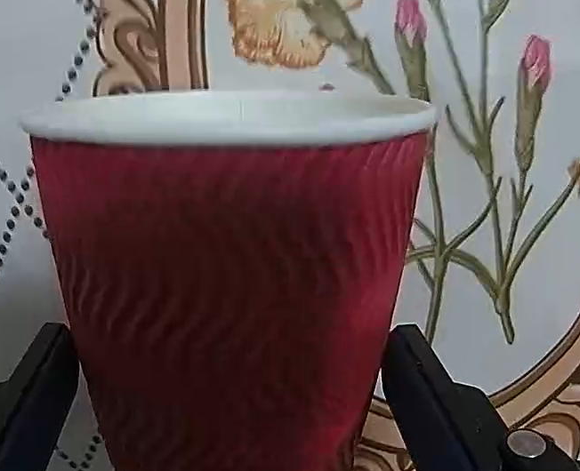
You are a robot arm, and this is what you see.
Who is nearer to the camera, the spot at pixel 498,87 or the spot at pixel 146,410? The spot at pixel 146,410
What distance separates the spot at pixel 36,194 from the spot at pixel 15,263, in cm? 2.6 cm
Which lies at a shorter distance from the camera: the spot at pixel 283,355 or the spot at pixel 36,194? The spot at pixel 283,355
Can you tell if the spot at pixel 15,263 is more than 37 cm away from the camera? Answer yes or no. No
